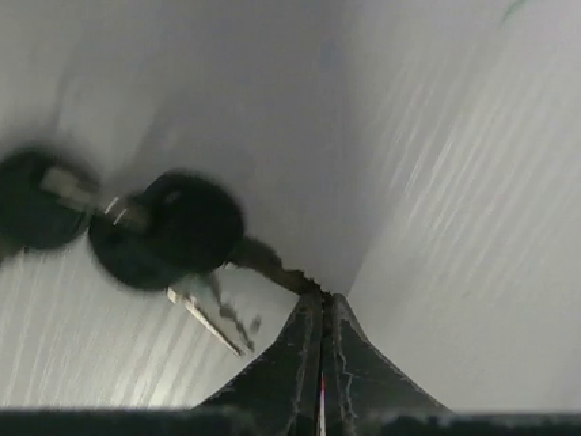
How far into the scene is the surface at (x=27, y=150), counting from the camera? Use centimeters. Digits only.
=> 12.6
How far into the scene is the surface at (x=459, y=314), counting from the camera? Use centimeters. Digits only.
=> 16.1
How far into the scene is the surface at (x=4, y=105), counting from the camera? Use centimeters. Digits only.
=> 12.1
How far into the scene is the surface at (x=578, y=171), counting from the camera? Use centimeters. Digits only.
=> 14.5
How far into the scene is the surface at (x=38, y=323), counting from the camera? Use centimeters. Digits only.
=> 14.5
How far into the scene is the surface at (x=380, y=319), counting from the camera? Use centimeters. Digits only.
=> 15.9
Now find how far the surface at (x=578, y=171) is from the surface at (x=4, y=105). Use centimeters. Digits only.
=> 13.3
Give the depth of the surface at (x=394, y=0) relative to the camera. Use centimeters. Digits only.
=> 12.1
